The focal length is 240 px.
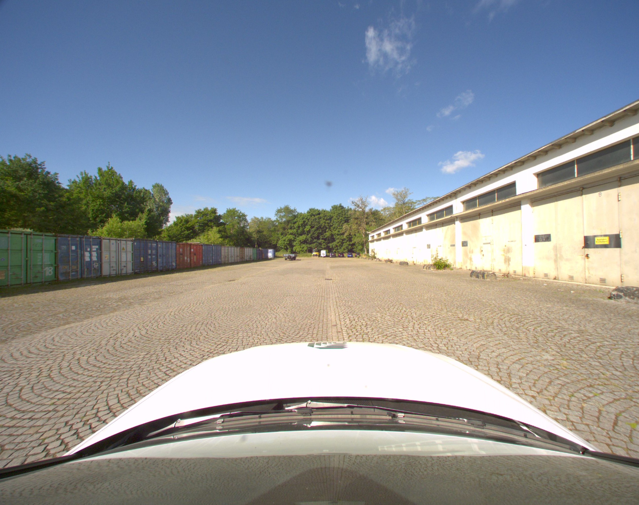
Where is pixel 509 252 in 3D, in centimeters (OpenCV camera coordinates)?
(991, 5, 1274)

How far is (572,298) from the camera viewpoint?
645cm

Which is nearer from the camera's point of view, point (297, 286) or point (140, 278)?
point (297, 286)

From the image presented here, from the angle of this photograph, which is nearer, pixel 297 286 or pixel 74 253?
pixel 297 286

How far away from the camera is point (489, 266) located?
14.4 metres

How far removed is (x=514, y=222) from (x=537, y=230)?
1.49m

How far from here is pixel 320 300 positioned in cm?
798

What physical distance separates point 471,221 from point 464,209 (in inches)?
54.3

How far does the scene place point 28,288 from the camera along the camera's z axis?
10.9m

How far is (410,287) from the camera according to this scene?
9771 millimetres

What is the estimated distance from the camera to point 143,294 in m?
9.70

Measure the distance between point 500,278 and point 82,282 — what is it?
21.4m

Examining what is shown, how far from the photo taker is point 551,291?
7678 mm

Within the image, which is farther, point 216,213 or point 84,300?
point 216,213

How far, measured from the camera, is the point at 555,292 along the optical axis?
7427 mm

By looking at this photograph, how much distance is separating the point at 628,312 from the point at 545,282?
5.29 m

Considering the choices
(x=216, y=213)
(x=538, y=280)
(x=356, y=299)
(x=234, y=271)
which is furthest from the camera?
(x=216, y=213)

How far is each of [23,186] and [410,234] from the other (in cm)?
4331

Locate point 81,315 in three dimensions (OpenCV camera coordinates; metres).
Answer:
(-6.49, 1.69, 6.41)

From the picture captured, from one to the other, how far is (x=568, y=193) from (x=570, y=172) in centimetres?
84

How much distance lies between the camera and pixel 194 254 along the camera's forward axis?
2561 centimetres

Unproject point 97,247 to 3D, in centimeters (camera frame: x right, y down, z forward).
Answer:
(-1392, -21, 1469)

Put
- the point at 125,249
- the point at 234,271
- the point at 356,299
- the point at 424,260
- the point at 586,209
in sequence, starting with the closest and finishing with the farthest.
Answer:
1. the point at 356,299
2. the point at 586,209
3. the point at 125,249
4. the point at 234,271
5. the point at 424,260
